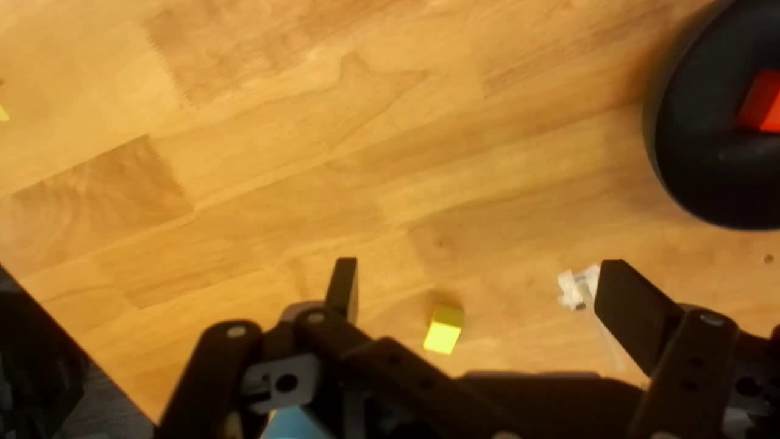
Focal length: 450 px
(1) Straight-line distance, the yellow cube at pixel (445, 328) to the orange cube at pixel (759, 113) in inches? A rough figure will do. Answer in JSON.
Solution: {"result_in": 11}
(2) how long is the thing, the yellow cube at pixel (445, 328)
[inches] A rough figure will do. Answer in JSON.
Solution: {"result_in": 2}
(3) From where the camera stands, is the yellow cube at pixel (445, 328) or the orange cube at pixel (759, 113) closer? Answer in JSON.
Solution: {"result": "orange cube"}
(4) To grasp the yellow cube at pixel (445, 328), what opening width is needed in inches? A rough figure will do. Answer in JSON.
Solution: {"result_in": 1}
